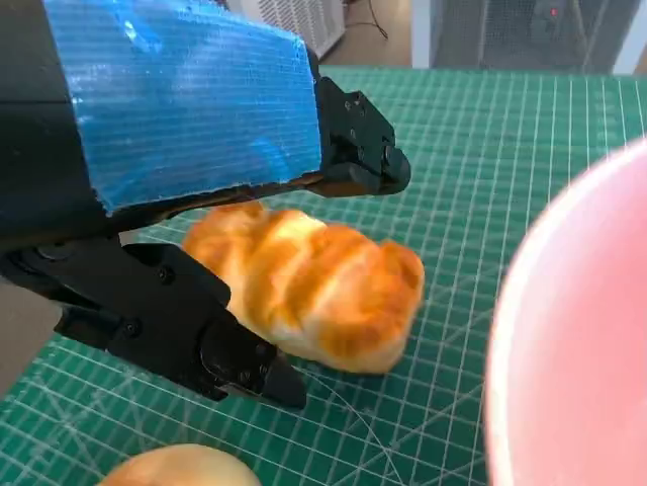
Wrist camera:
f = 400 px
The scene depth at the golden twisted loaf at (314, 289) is 147 mm.
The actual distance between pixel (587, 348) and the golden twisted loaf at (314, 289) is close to 86 mm.
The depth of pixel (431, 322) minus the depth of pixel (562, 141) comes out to -56 mm.
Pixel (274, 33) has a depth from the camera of 74 mm.
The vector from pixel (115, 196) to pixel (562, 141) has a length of 250 mm.
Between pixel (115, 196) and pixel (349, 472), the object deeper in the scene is pixel (349, 472).
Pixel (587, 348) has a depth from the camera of 106 mm.
